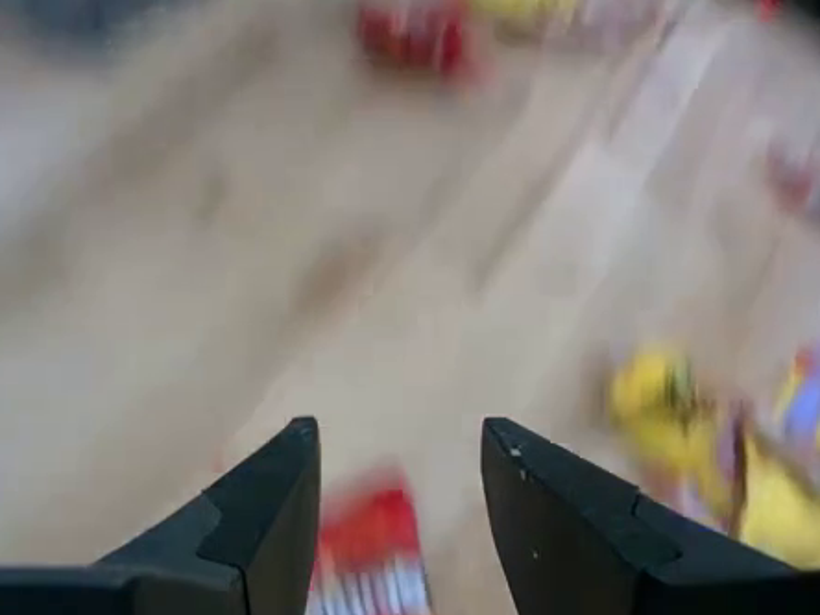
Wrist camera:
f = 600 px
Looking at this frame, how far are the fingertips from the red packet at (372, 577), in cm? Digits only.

11.8

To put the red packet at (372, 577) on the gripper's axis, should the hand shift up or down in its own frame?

down

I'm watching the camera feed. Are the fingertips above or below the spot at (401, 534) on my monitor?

above

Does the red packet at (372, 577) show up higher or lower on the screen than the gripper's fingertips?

lower

